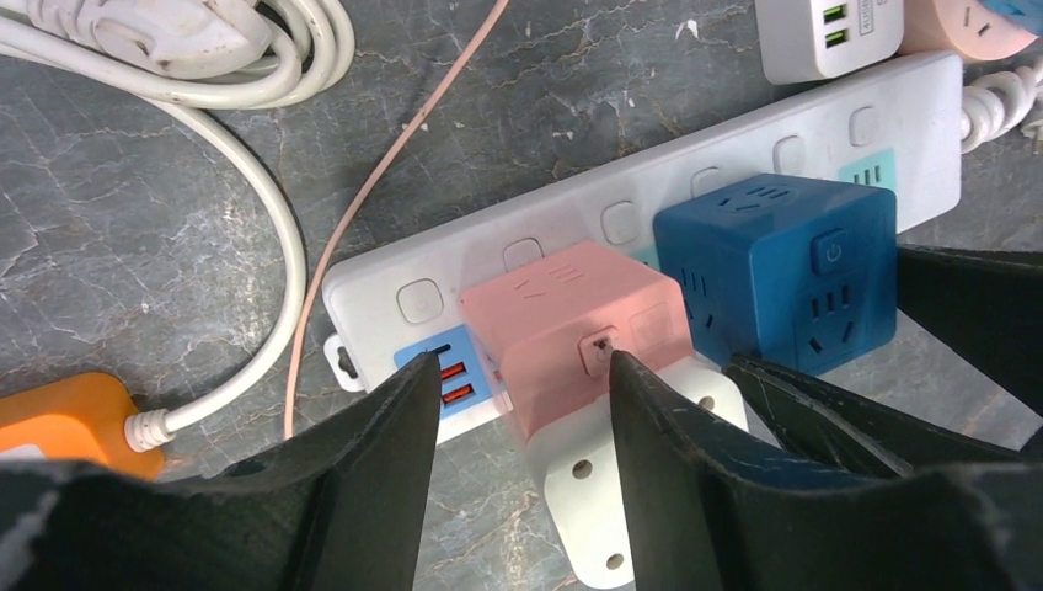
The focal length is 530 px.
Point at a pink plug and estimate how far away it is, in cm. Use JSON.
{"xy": [584, 304], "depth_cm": 15.6}
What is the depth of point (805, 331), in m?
0.178
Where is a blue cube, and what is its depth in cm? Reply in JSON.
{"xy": [776, 251], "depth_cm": 16.6}
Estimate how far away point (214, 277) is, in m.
0.197
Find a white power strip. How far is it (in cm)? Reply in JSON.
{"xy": [867, 129], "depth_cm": 23.7}
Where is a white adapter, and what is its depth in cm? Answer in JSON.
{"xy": [827, 37], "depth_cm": 21.8}
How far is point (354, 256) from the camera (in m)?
0.211
